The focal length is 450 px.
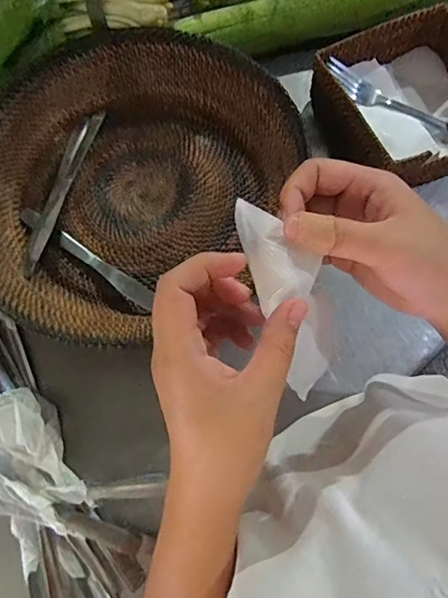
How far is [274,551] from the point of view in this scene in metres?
0.23

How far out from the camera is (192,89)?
0.48 m

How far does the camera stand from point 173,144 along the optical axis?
45.9cm

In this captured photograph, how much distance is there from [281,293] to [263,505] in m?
0.14

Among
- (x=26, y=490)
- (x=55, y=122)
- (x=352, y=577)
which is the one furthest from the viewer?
(x=55, y=122)

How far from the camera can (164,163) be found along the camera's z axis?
0.46m

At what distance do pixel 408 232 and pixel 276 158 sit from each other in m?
0.23

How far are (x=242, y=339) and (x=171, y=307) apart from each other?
0.226ft

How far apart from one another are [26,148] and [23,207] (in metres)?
0.07

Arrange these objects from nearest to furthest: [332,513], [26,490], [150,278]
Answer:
[332,513] < [26,490] < [150,278]

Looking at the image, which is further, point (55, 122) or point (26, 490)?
point (55, 122)

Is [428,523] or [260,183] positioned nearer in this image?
[428,523]

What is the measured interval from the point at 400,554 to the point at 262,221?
0.542ft

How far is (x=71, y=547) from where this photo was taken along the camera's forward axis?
36.1 centimetres

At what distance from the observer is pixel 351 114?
417 millimetres

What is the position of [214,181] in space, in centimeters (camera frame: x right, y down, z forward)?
(-0.9, -11.9, 44.6)

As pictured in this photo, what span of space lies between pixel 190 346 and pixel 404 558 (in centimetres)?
12.7

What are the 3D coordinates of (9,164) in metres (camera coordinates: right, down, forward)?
(-0.217, -0.137, 0.449)

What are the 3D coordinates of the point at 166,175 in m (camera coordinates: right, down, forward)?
(-0.059, -0.127, 0.452)

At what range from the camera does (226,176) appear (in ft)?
1.48

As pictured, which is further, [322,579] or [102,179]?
[102,179]

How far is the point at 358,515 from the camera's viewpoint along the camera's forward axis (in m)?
0.22

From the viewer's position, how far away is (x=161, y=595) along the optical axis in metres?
0.25
